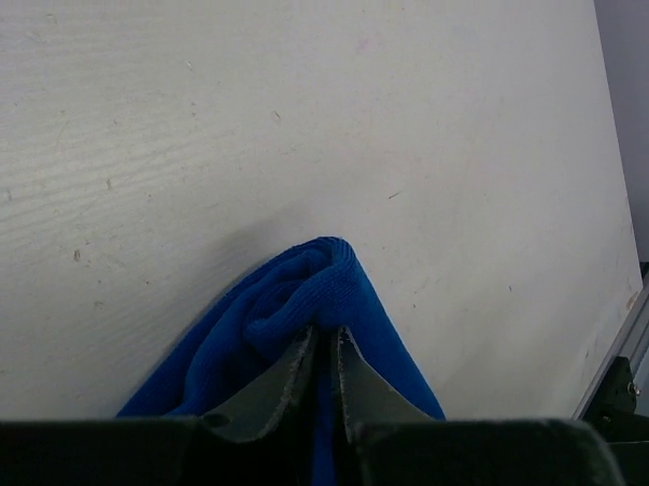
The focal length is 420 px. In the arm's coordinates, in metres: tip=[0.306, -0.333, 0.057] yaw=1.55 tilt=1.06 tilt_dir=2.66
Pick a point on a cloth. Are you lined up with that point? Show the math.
Cloth: at (290, 306)
Spot straight below the gripper: (262, 321)
Error right in the image ≈ -0.014 m, after correcting for the viewing angle (in raw pixels, the point is right of the landing spot)
Error up in the image ≈ 0.009 m
Image right, in the arm's axes = (cos(yaw), sin(yaw)) = (cos(1.55), sin(1.55)) = (0.021, 1.000)
Image up, in the arm's axes = (-sin(yaw), cos(yaw)) = (-1.000, 0.021)
Move = error right × image right + error up × image up = -0.014 × (0.021, 1.000) + 0.009 × (-1.000, 0.021) = (-0.009, -0.014) m
Goal = tip + move = (0.306, -0.333) + (-0.009, -0.014) = (0.297, -0.347) m
Length of the move = √((-0.009)² + (-0.014)²) = 0.017 m
Lined up (within 0.02 m)? 0.017 < 0.02, so yes
